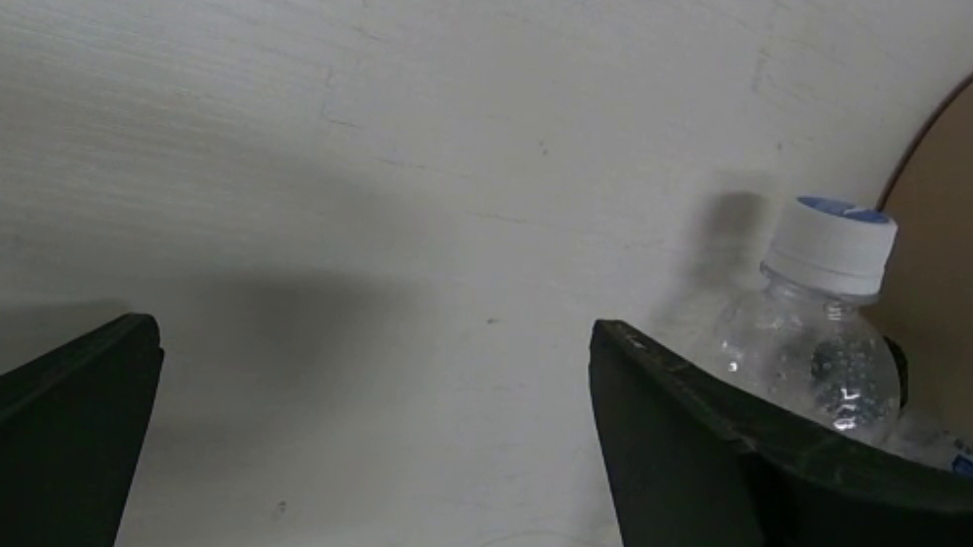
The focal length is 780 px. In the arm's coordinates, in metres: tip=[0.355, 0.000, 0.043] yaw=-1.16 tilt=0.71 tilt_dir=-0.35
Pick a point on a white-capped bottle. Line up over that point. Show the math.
White-capped bottle: at (816, 340)
Spot straight below the gripper: (295, 271)
Offset right in the picture ≈ 0.157 m
Offset up in the picture ≈ -0.045 m
Picture right, in the arm's axes = (cos(yaw), sin(yaw)) = (cos(-1.16), sin(-1.16)) = (0.399, -0.917)
Picture up, in the arm's axes = (-sin(yaw), cos(yaw)) = (0.917, 0.399)
Move = offset right * picture right + offset up * picture up = 0.157 * (0.399, -0.917) + (-0.045) * (0.917, 0.399) = (0.021, -0.162) m
Target = tip + move = (0.355, 0.000) + (0.021, -0.162) = (0.376, -0.162) m
Distance to move = sqrt(0.021^2 + (-0.162)^2) = 0.163 m
Lined up before moving (within 0.02 m)? 0.163 >= 0.02, so no
